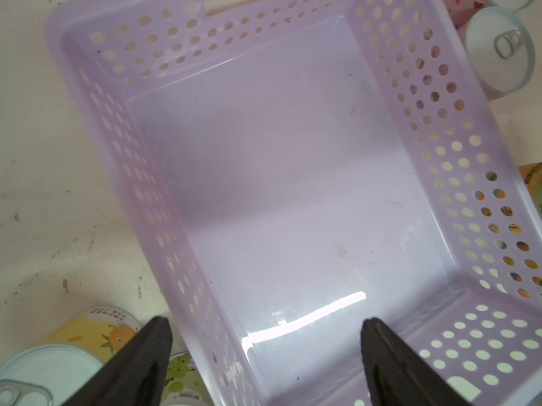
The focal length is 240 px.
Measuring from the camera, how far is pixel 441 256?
0.26m

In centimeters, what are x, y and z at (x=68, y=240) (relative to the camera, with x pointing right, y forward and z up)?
(-16.5, 19.5, -2.8)

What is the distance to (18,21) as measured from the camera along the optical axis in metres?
0.19

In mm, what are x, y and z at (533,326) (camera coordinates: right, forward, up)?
(213, 206, -94)

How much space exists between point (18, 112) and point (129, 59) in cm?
11.1

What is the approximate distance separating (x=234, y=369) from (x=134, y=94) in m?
0.22

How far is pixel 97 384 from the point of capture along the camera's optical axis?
0.217 ft

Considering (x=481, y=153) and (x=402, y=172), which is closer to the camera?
(x=481, y=153)

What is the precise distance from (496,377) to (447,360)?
29mm

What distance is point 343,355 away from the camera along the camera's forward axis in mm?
235

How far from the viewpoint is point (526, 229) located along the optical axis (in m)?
0.19

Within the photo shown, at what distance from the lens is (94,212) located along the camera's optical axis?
0.20m

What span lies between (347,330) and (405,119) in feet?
0.66

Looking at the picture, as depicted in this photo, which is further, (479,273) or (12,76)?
(479,273)

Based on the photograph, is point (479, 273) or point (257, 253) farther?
point (479, 273)

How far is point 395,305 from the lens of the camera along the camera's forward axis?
249 mm

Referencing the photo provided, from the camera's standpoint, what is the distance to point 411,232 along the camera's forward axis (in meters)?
0.26

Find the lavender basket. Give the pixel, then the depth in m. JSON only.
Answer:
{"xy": [161, 40], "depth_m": 0.167}
